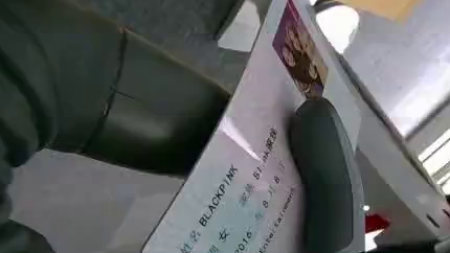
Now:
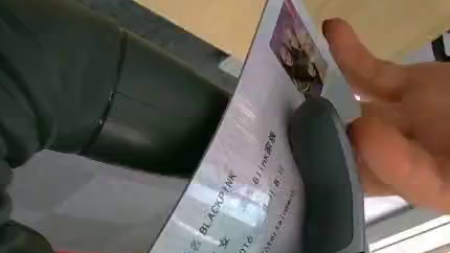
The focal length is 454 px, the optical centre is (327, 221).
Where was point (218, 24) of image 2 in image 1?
out of view
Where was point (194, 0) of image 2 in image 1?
out of view
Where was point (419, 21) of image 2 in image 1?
out of view
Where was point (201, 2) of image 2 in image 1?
out of view
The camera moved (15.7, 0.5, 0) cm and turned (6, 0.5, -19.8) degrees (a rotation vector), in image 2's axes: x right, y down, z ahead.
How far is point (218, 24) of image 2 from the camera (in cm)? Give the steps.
Match in image 1: out of view, so can't triangulate
Depth: about 46.2 cm
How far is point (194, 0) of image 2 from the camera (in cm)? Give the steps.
Match in image 1: out of view, so can't triangulate
Depth: about 42.7 cm
